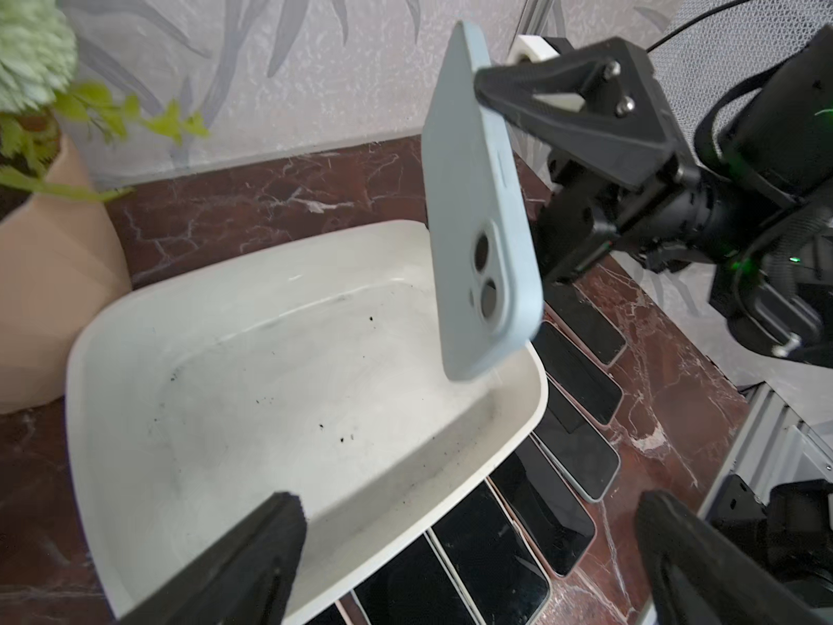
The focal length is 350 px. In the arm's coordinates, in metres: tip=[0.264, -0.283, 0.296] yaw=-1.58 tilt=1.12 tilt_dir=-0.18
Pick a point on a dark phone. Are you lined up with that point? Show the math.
Dark phone: at (500, 571)
Going straight down, the gripper lands at: (380, 552)
Error right in the picture ≈ 0.123 m
Error up in the picture ≈ -0.009 m
Picture right, in the arm's axes = (cos(yaw), sin(yaw)) = (cos(-1.58), sin(-1.58)) = (-0.009, -1.000)
Picture up, in the arm's axes = (-sin(yaw), cos(yaw)) = (1.000, -0.009)
Move = error right * picture right + error up * picture up = 0.123 * (-0.009, -1.000) + (-0.009) * (1.000, -0.009) = (-0.010, -0.123) m
Target = tip + move = (0.264, -0.283) + (-0.010, -0.123) = (0.254, -0.406) m
Distance to move = sqrt((-0.010)^2 + (-0.123)^2) = 0.123 m
Lined up (within 0.02 m)? 0.123 >= 0.02, so no
